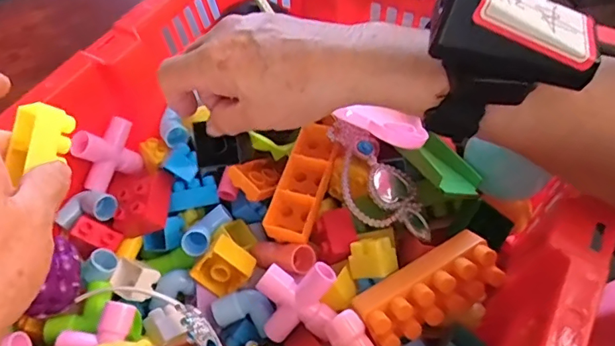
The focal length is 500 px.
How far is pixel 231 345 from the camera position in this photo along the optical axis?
0.341m

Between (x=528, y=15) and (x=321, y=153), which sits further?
(x=321, y=153)

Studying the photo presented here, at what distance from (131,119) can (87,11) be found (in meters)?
0.378

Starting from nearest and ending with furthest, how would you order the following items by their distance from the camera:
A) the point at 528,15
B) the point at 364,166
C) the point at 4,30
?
the point at 528,15 < the point at 364,166 < the point at 4,30

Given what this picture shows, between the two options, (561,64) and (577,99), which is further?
(577,99)

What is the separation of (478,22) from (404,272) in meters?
0.159

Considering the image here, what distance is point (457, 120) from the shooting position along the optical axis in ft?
0.852

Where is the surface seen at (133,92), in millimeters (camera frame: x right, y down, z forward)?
(-130, -60, 375)

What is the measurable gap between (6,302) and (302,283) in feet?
0.538

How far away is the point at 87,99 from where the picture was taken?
357 millimetres

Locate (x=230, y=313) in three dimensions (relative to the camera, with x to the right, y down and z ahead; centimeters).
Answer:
(-5.0, 9.2, 32.9)

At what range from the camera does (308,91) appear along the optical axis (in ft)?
0.862

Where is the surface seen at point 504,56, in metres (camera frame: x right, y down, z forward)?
(0.084, -0.050, 0.215)

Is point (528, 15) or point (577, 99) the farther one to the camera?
point (577, 99)

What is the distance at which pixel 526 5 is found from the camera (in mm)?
210

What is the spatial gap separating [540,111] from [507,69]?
0.035 metres

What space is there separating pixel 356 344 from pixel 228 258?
0.104 metres

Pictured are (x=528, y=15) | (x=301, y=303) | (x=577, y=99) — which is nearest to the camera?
(x=528, y=15)

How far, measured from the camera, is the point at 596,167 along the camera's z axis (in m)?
0.246

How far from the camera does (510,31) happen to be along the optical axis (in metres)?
0.206

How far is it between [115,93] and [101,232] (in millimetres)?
102

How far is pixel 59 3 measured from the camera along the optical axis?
680 mm

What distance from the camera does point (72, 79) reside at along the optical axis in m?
0.344
